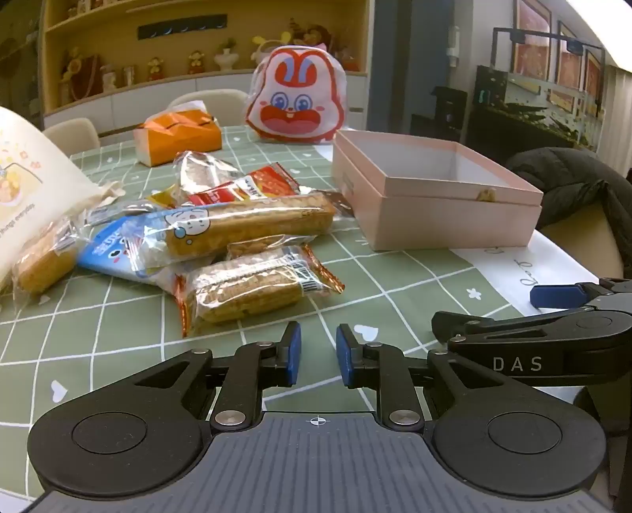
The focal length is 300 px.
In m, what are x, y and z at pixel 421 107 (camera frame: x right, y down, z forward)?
(1.012, -1.493, 2.451)

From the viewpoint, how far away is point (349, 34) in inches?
48.67

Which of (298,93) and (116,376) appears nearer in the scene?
(116,376)

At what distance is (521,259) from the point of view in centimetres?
25.4

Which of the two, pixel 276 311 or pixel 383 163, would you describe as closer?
pixel 276 311

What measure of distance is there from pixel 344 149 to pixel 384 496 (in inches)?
13.35

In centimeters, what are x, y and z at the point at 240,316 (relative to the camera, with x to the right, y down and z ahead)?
(-4.7, 3.4, 17.6)

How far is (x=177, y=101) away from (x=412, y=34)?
263.9 cm

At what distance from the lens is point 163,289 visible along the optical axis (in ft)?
0.61

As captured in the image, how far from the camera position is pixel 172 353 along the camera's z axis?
151 mm

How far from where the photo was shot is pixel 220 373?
84mm

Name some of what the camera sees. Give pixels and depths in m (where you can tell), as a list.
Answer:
- silvery wrapper [204,168]: 0.273 m
- cream bag [36,178]
- long roll [245,229]: 0.209 m
- blue packet [105,253]: 0.206 m
- rabbit-face bag [296,99]: 0.514 m
- clear-wrapped cake bar [253,290]

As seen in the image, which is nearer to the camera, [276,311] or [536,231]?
[276,311]

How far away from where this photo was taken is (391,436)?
0.176 feet

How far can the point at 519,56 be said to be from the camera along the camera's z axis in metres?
1.63

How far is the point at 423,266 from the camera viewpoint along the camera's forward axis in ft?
0.77

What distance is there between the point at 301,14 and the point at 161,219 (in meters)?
1.67

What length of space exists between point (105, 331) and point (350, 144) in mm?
291
